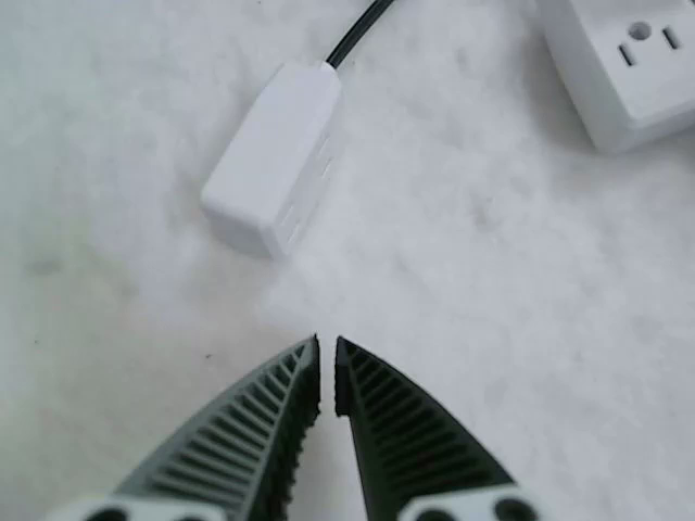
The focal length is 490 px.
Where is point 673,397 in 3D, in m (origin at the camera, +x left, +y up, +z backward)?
(-0.083, -0.035, -0.125)

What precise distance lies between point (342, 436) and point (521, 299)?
62mm

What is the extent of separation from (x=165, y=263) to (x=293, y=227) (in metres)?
0.046

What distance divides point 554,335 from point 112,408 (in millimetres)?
126

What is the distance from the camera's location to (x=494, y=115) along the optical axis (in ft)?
0.477

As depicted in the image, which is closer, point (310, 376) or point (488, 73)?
point (310, 376)

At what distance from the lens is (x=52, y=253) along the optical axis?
15.5 cm

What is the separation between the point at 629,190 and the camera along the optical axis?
0.448 feet

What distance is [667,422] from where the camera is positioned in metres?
0.125

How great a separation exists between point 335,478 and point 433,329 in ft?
0.158

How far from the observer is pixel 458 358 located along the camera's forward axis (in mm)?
134

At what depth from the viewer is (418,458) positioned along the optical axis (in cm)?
8.7

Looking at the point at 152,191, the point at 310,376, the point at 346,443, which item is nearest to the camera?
the point at 310,376

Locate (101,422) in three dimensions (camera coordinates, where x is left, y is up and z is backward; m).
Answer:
(0.071, -0.047, -0.143)

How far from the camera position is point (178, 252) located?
0.491 ft

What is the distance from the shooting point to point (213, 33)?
0.534 ft

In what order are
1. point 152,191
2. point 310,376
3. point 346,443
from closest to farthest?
point 310,376 < point 346,443 < point 152,191

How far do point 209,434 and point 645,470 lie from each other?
0.107m

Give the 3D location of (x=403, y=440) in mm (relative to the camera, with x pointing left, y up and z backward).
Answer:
(-10, -33, -91)

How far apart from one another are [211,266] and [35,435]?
0.071 metres

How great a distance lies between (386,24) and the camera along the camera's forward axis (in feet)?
0.510

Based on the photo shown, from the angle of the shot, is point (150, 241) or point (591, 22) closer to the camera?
point (591, 22)
